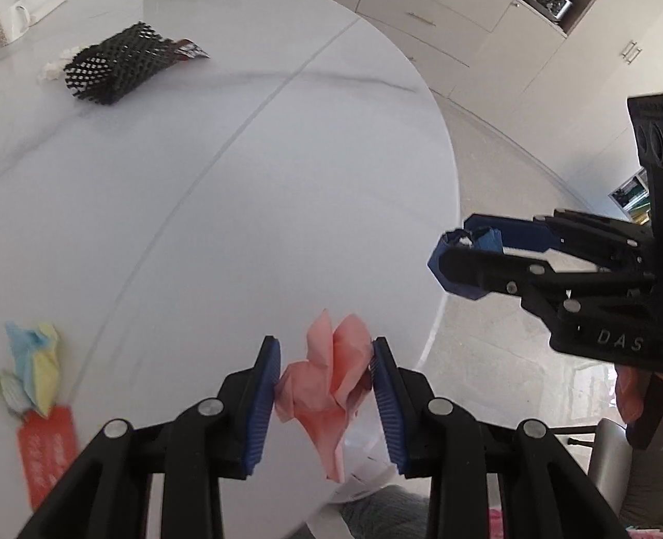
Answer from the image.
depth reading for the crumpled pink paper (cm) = 10.4
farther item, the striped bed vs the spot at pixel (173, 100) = No striped bed in view
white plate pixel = Not visible
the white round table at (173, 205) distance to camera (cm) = 23.9
